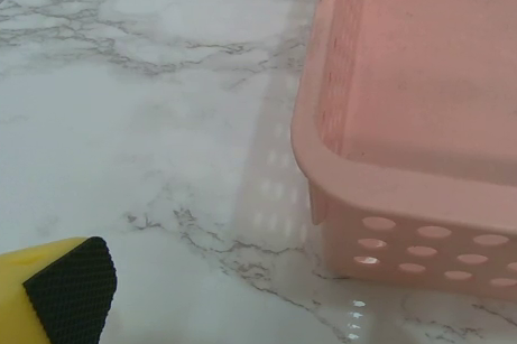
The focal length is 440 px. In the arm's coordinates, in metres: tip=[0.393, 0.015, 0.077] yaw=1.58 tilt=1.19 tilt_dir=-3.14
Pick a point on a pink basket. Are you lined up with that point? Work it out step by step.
Pink basket: at (504, 76)
Going straight down, the gripper lands at: (322, 343)
Offset right in the picture ≈ 0.089 m
Offset up in the picture ≈ 0.126 m
Picture right, in the arm's axes = (cos(yaw), sin(yaw)) = (cos(1.58), sin(1.58)) = (-0.009, 1.000)
Picture up, in the arm's axes = (-sin(yaw), cos(yaw)) = (-1.000, -0.009)
Move = offset right × picture right + offset up × picture up = 0.089 × (-0.009, 1.000) + 0.126 × (-1.000, -0.009) = (-0.127, 0.088) m
New position = tip + move = (0.393, 0.015) + (-0.127, 0.088) = (0.266, 0.103) m
Distance to move = √((-0.127)² + 0.088²) = 0.155 m
Lined up (within 0.02 m)? 0.155 ≥ 0.02, so no
